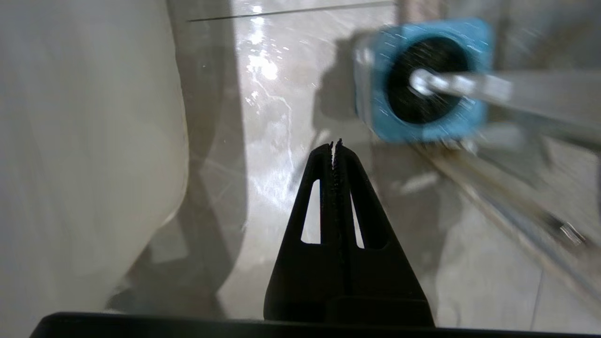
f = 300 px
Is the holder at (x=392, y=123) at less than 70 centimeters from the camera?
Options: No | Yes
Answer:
Yes
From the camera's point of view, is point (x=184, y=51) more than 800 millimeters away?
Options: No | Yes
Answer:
No
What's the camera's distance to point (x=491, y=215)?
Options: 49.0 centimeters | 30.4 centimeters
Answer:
49.0 centimeters
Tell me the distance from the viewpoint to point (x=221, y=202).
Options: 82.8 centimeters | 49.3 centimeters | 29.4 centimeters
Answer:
49.3 centimeters
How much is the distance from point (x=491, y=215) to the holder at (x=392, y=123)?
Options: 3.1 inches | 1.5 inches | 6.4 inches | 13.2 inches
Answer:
13.2 inches
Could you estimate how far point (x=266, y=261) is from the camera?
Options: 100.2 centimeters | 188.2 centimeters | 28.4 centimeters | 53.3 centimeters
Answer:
53.3 centimeters
